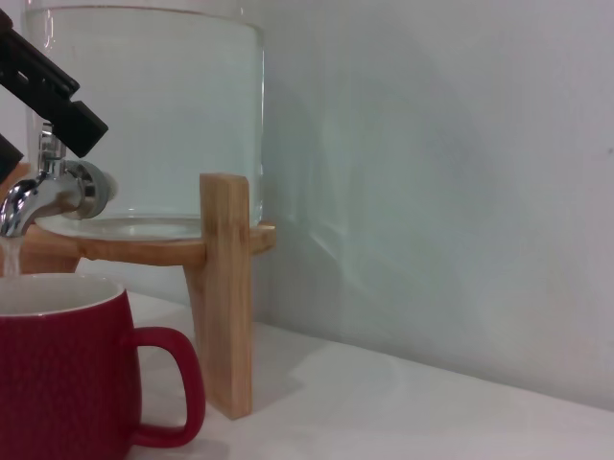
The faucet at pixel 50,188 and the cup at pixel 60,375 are 10.5 cm apart.
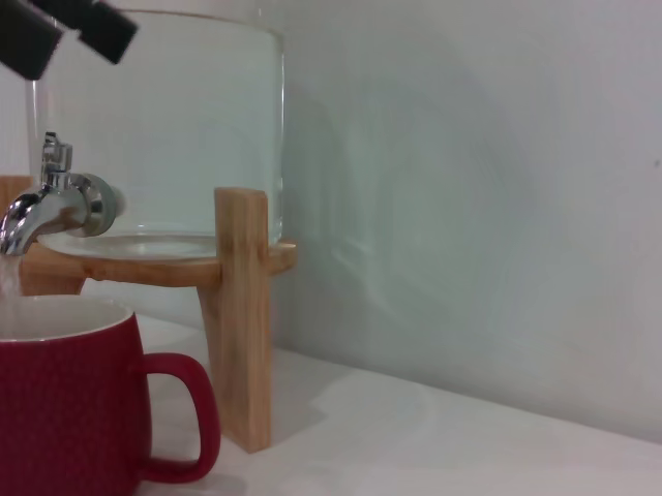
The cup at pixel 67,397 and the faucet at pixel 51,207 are 10.0 cm apart.
